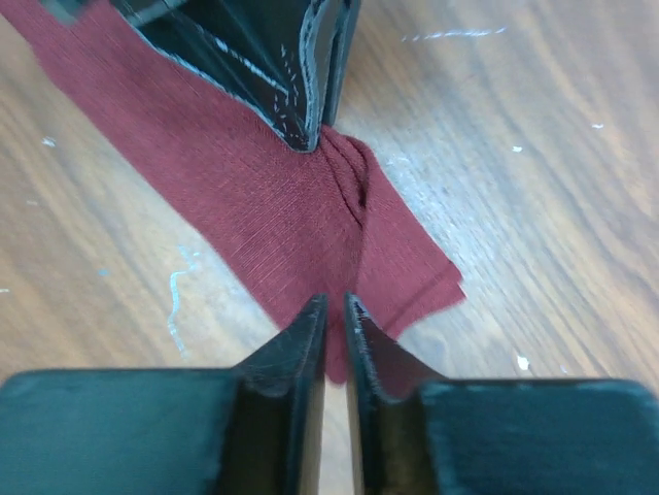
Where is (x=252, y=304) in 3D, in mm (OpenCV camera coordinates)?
(-42, 25, 201)

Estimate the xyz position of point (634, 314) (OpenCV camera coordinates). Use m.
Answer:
(0.147, 0.030, 0.198)

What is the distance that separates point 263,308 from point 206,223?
0.151 ft

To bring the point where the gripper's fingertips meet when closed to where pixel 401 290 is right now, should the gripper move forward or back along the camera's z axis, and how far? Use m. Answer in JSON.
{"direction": "forward", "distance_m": 0.030}

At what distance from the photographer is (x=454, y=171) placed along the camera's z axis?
0.188 meters

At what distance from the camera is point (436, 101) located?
0.183 meters

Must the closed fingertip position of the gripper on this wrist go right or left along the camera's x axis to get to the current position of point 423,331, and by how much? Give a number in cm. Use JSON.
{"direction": "right", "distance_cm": 4.4}

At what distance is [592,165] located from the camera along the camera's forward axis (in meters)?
0.187

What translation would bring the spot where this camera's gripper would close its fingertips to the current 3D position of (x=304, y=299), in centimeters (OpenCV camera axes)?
(-1.3, 0.2, 3.1)

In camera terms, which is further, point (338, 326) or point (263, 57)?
point (338, 326)

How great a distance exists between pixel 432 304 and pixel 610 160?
0.351 feet

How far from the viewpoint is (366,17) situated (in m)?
0.178

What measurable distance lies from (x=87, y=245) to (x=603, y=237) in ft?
0.824

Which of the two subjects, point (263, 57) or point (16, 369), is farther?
point (16, 369)

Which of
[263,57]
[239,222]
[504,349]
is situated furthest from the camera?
[504,349]

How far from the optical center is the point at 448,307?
0.647 feet

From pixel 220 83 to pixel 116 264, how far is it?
109 mm

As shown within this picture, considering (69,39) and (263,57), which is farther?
(69,39)

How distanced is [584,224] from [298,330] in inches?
6.17

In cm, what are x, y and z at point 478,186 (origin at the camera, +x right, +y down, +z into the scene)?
(6.6, -3.2, 18.9)

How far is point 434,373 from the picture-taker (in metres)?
0.077

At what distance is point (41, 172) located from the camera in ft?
0.629

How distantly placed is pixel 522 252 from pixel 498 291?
0.072 ft

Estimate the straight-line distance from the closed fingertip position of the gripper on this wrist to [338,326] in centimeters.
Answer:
3.0

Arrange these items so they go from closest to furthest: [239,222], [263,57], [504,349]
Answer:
[263,57] → [239,222] → [504,349]

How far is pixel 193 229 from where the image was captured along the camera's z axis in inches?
7.67

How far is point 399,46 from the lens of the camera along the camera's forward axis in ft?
0.589
